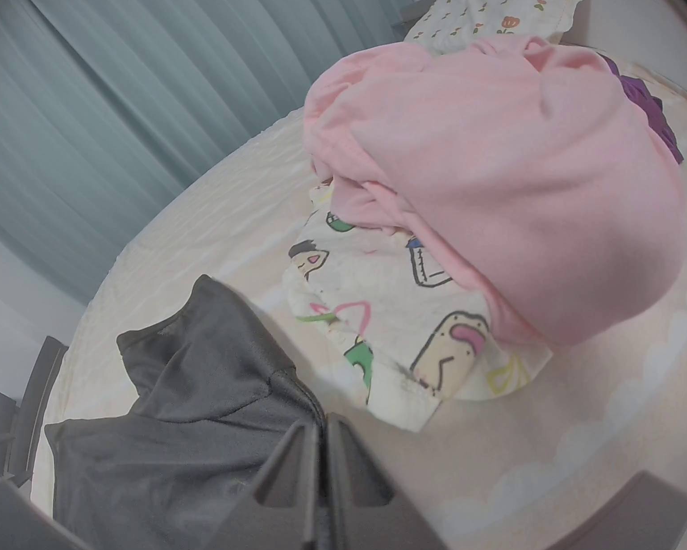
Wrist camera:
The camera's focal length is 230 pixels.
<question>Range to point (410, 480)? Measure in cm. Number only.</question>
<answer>6.9</answer>
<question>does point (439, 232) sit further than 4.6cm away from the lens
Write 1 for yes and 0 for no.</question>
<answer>1</answer>
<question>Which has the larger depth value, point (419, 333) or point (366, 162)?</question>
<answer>point (366, 162)</answer>
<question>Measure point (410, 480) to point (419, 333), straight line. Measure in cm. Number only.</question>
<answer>6.0</answer>
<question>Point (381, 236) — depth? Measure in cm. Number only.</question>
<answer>12.1</answer>
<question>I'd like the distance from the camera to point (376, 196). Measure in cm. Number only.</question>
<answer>11.7</answer>
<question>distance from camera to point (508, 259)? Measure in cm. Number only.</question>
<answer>6.6</answer>
